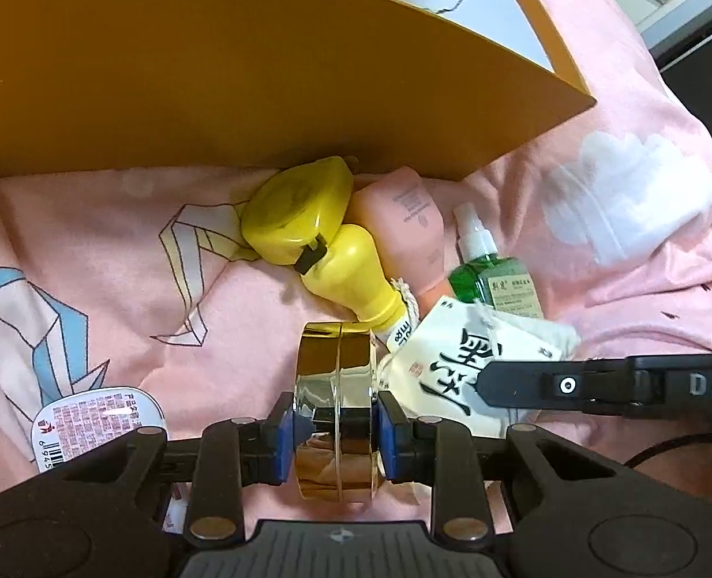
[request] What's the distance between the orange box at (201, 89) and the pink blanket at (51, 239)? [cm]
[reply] around 8.9 cm
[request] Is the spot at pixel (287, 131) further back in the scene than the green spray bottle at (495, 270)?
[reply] no
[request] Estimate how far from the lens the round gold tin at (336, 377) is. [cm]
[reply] around 14.1 cm
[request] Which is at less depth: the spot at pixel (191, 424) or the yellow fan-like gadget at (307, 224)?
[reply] the spot at pixel (191, 424)
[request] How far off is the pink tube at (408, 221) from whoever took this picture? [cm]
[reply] around 20.7 cm
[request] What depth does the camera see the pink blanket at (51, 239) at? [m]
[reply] around 0.147 m
